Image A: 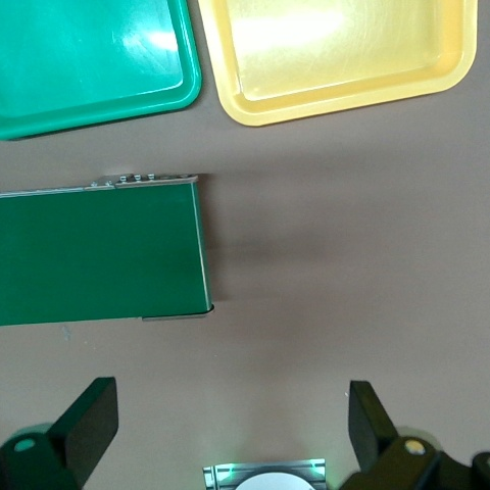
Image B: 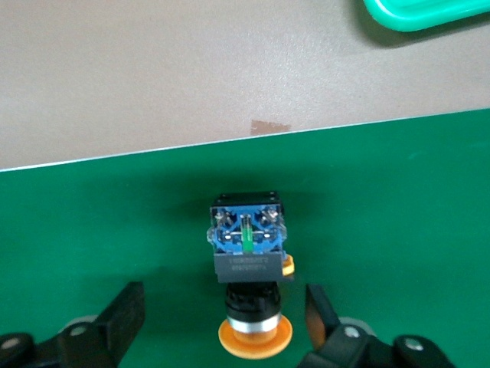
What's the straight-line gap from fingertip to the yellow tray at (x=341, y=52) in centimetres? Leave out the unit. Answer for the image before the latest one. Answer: 38.0
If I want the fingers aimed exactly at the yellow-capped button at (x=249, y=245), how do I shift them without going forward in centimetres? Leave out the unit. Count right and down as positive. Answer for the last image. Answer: [1.2, -3.7]
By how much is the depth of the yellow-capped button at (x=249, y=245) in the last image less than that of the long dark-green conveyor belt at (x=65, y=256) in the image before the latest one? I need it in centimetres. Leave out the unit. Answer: 29.2
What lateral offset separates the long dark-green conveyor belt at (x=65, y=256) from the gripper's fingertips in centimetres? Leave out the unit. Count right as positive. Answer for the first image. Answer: -19.9
